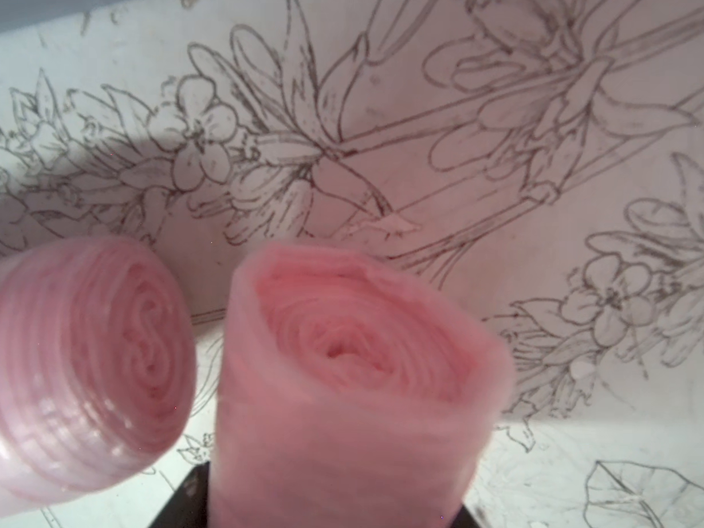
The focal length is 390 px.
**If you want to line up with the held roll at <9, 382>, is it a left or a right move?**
Left

